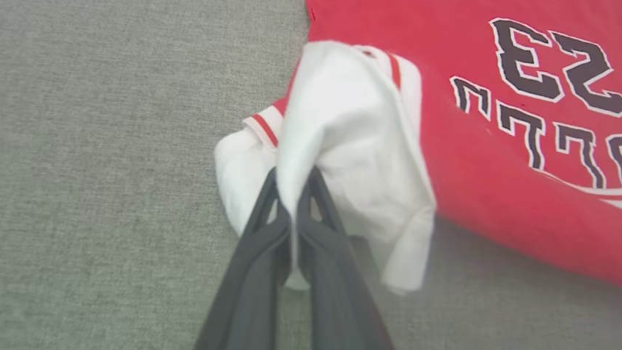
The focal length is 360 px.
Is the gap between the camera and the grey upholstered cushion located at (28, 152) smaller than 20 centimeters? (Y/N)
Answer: Y
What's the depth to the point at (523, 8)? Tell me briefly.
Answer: Roughly 27.1 centimeters from the viewpoint.
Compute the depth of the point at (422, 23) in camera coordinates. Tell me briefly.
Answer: Somewhere near 23.7 centimeters.
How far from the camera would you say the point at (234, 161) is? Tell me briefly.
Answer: Its depth is about 14.9 centimeters.
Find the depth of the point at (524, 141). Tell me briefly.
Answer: It's 19.3 centimeters away.
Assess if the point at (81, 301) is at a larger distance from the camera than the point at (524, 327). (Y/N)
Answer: N
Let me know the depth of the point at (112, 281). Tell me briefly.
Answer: The point at (112, 281) sits about 13.5 centimeters away.
